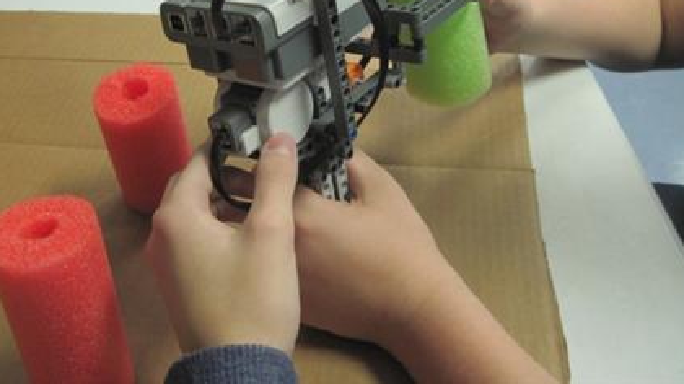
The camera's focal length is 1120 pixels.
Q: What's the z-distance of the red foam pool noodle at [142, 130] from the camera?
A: About 30.6 inches.
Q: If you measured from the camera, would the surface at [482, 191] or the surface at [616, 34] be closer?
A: The surface at [482, 191].
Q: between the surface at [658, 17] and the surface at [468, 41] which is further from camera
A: The surface at [658, 17].
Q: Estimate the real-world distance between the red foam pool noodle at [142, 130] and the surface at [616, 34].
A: About 16.6 inches.
